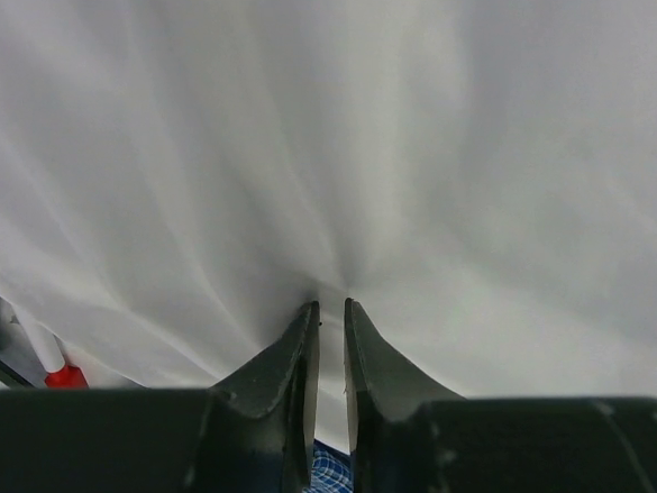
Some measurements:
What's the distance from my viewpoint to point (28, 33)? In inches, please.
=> Around 4.5 inches.
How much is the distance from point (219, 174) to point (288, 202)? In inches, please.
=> My estimate is 0.9 inches.
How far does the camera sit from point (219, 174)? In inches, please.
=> Somewhere near 5.2 inches.
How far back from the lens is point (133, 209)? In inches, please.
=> 5.8 inches.
